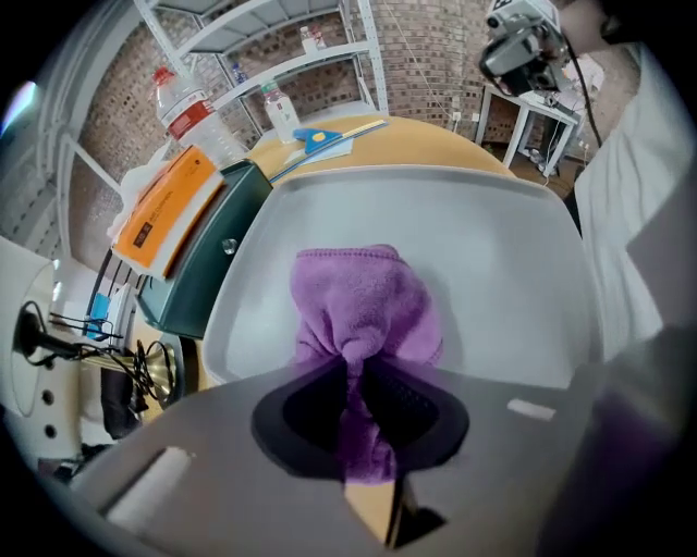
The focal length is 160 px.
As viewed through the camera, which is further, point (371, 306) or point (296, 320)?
point (296, 320)

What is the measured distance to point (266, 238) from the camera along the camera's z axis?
7.32 inches

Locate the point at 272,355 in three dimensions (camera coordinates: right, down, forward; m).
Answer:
(-0.072, 0.071, 0.130)

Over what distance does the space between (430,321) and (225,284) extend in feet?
0.656

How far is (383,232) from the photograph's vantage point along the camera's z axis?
15.5 cm

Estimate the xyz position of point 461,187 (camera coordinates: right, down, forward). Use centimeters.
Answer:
(12.4, -10.2, 15.5)

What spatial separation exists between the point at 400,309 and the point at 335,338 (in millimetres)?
43

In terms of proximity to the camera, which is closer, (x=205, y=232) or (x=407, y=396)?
(x=407, y=396)

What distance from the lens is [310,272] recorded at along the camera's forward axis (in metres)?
0.096

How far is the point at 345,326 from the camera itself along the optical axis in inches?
3.48

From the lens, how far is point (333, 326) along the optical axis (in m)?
0.092

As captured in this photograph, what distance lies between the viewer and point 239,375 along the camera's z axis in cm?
12.6

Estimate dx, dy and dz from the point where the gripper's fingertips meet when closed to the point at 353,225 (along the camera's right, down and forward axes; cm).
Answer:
(-0.8, -10.6, 5.6)

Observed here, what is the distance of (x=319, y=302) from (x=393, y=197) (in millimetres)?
142

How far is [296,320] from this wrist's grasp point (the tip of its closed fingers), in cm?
6.7

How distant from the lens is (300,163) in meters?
0.286

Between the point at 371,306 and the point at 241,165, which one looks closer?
the point at 371,306

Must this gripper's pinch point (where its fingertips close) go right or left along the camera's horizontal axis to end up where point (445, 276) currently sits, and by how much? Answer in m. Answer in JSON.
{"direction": "right", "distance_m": 0.069}

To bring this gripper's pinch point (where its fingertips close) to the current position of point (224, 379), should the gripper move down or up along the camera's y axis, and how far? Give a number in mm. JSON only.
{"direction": "down", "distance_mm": 47}

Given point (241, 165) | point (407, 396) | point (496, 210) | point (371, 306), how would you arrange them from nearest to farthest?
point (407, 396)
point (371, 306)
point (496, 210)
point (241, 165)

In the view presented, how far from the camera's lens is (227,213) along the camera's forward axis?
0.540ft

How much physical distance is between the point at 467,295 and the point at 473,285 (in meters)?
0.011

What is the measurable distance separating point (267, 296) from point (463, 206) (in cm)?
22.5

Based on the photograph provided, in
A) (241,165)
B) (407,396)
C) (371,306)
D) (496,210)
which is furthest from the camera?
(241,165)

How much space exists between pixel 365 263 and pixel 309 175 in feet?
0.563

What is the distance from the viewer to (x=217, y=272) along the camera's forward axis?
0.162 meters

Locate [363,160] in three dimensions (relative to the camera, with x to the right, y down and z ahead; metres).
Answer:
(0.016, -0.194, 0.240)
